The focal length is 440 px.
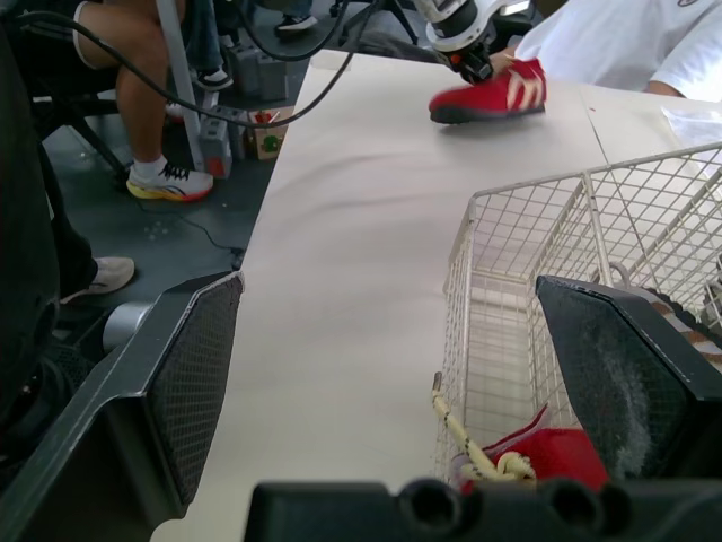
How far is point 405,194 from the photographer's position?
442 millimetres

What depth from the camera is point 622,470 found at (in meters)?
0.072

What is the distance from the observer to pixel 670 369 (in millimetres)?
63

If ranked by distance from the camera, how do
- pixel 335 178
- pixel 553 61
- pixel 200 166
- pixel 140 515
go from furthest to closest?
pixel 200 166 → pixel 553 61 → pixel 335 178 → pixel 140 515

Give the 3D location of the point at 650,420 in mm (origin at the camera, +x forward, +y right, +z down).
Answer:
(66, 44, 22)

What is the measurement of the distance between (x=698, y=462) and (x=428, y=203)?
386 millimetres

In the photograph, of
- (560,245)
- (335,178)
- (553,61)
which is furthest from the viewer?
(553,61)

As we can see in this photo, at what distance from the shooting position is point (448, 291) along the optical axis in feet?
1.200

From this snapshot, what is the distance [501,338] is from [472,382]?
4.7 cm

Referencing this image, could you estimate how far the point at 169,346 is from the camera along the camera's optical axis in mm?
65

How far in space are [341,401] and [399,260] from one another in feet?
0.451

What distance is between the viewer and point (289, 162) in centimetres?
46.4

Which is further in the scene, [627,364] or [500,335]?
[500,335]

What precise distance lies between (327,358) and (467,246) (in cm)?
12.9

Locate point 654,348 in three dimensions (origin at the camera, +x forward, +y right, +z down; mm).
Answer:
(66, 45, 11)

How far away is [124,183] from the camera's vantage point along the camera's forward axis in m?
1.374

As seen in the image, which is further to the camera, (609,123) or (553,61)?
(553,61)

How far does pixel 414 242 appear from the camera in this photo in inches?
15.79

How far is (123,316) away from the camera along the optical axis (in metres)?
0.433

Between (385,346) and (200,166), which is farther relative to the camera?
(200,166)

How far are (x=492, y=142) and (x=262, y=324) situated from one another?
344 millimetres

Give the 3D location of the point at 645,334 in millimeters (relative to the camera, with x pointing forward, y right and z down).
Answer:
(69, 45, 9)

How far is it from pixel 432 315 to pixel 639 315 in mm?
280
